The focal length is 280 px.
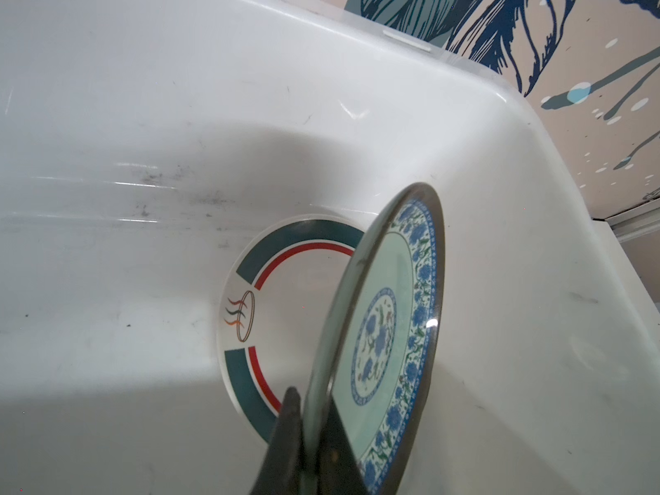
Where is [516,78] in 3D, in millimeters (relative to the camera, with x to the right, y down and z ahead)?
(161, -138, 254)

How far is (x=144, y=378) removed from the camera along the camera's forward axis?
16.9 cm

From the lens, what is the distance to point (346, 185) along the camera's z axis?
0.258m

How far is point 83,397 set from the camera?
15.3cm

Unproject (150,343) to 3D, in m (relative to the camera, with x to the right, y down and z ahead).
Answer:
(-0.120, 0.060, 0.177)

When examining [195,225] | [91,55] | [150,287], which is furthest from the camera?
[195,225]

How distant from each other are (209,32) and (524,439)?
0.296 metres

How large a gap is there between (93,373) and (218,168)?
0.153m

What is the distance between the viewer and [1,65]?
0.408 ft

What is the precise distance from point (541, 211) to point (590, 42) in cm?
15.4

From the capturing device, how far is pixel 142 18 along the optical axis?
0.124 meters

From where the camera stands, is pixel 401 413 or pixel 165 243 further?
pixel 165 243

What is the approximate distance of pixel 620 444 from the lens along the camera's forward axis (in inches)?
6.22

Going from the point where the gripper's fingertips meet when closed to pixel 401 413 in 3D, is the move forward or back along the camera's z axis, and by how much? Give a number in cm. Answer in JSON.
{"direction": "forward", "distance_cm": 7.1}

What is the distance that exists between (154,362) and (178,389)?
2.3cm

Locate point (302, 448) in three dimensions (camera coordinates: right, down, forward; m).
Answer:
(-0.007, 0.048, 0.072)

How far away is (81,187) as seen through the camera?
0.187 metres

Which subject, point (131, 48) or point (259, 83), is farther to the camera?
point (259, 83)

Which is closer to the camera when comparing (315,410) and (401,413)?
(315,410)

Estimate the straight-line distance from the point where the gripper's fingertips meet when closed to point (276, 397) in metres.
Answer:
0.111

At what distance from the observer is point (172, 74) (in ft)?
0.488

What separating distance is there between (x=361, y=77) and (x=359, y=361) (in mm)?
155

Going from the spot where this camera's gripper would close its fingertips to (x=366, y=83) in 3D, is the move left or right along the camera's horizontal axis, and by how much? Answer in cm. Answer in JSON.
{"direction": "right", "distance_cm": 3.2}

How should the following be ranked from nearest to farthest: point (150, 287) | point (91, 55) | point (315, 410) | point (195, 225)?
point (315, 410) → point (91, 55) → point (150, 287) → point (195, 225)

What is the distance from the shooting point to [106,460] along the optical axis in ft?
0.488

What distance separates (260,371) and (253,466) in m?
0.053

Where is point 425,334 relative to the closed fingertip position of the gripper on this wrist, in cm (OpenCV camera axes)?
(6.6, 0.0, 8.0)
